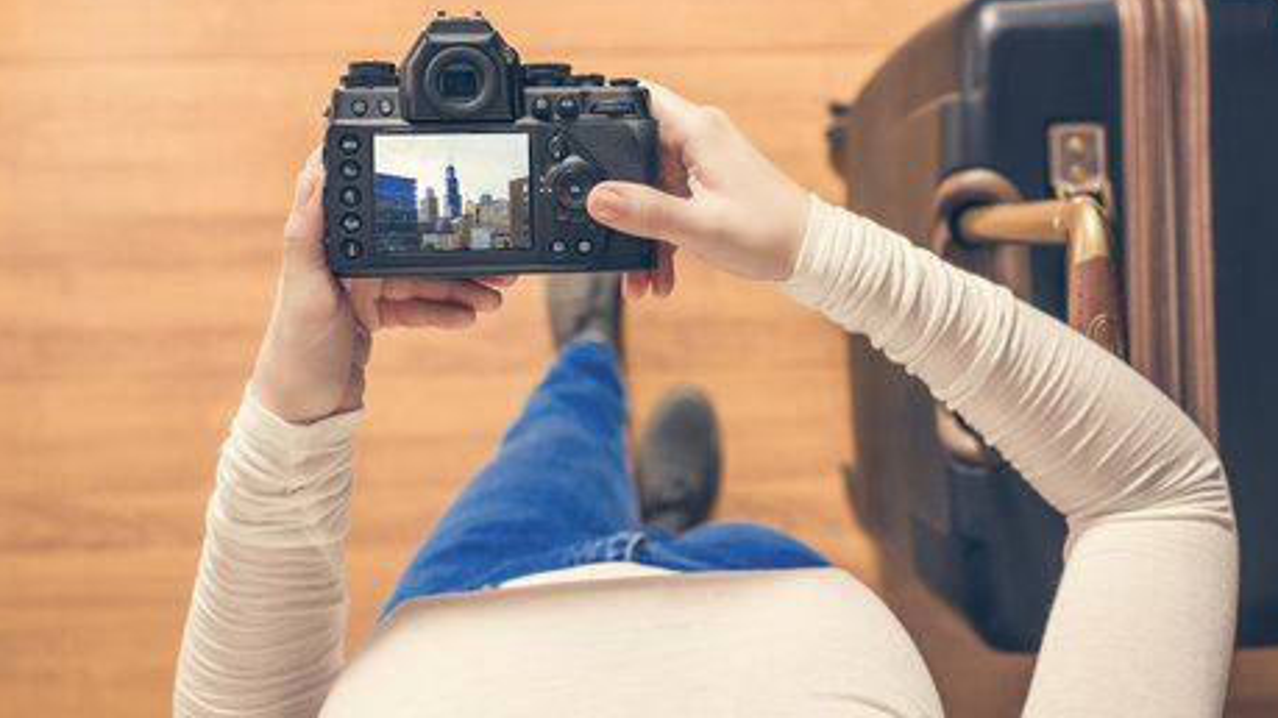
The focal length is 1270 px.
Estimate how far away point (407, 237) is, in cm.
68.4
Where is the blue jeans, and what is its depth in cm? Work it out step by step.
Location: (569, 502)
Edge pixels: (446, 507), (814, 552)
Size in the image = √((814 − 446)² + (552 − 507)²) = 371 px
True size ≈ 27.6 cm
Distance = focal length × true size / size in the image = 1270 × 27.6 / 371 = 94.5 cm
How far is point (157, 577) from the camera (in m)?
1.176
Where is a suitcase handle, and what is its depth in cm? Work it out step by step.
Location: (1026, 224)
Edge pixels: (1000, 463), (1028, 201)
Size in the image = √((1028 − 1000)² + (463 − 201)²) = 263 px
True size ≈ 17.8 cm
Distance = focal length × true size / size in the image = 1270 × 17.8 / 263 = 86.0 cm
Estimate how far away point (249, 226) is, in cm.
118.2
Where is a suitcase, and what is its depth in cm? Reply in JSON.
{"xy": [1140, 260], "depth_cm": 90.4}
